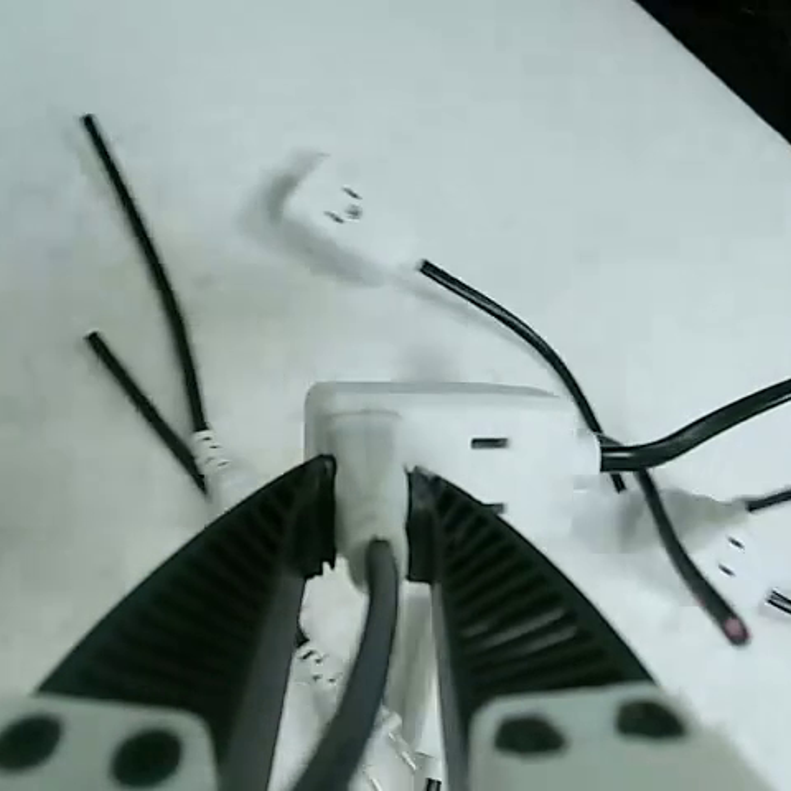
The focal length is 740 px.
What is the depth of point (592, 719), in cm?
7.8
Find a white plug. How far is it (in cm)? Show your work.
Position in the image: (350, 229)
Endpoints: (300, 181), (392, 273)
Span in the image = sqrt((392 - 300)^2 + (273 - 181)^2) = 130 px
Physical span ≈ 5.1 cm
Depth = focal length * physical span / span in the image = 740 * 5.1 / 130 = 29.0 cm
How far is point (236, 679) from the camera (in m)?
0.085
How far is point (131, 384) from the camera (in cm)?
26.6
